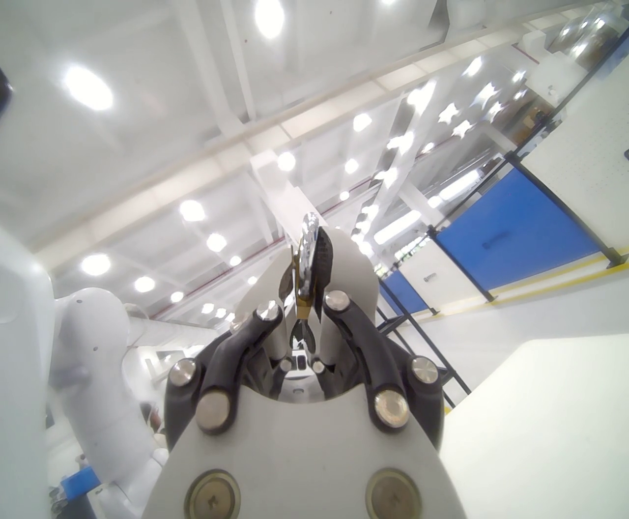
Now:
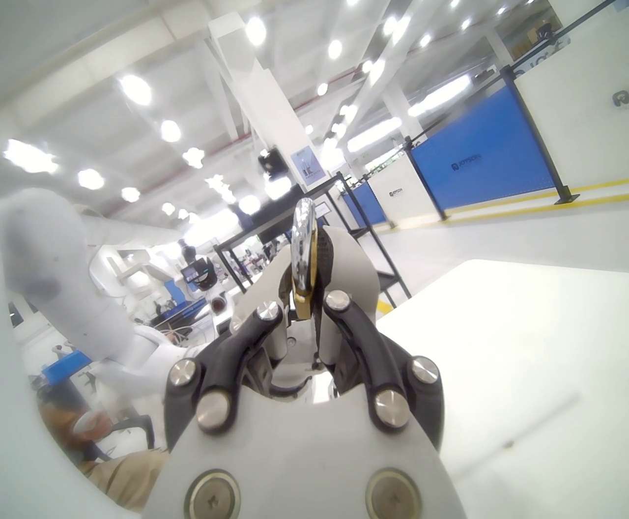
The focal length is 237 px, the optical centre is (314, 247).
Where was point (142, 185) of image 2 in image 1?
[187, 288]
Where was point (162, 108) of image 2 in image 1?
[211, 223]
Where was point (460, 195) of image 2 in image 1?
[501, 273]
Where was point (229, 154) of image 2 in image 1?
[265, 256]
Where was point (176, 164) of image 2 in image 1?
[219, 268]
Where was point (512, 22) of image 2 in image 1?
[506, 115]
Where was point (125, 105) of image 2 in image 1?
[181, 223]
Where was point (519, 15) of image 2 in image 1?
[511, 109]
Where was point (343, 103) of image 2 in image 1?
[364, 205]
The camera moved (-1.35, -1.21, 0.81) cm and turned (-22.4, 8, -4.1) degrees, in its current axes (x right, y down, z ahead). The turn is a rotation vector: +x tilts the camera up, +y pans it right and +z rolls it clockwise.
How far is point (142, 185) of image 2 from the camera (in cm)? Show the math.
Match in image 1: (187, 288)
Lens distortion: small
Without the rotation = (187, 288) rotated by (22.4, -8, 4.1) degrees = (138, 182)
Disparity in x = 138 - 142 = -4 px, too small to triangulate
Depth by eye ~ 455.2 cm
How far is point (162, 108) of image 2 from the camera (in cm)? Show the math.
Match in image 1: (211, 223)
Lens distortion: too large to triangulate
Depth by eye ~ 325.3 cm
